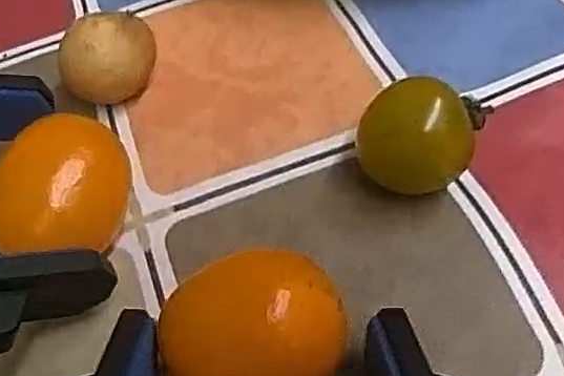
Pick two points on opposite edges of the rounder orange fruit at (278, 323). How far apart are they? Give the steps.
True span ≈ 3.5 cm
Edges: (163, 364), (342, 301)
Span in the image = √((342 − 163)² + (364 − 301)²) = 190 px
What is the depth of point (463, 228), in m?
0.15
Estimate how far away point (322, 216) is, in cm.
15.1
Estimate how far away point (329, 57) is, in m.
0.18
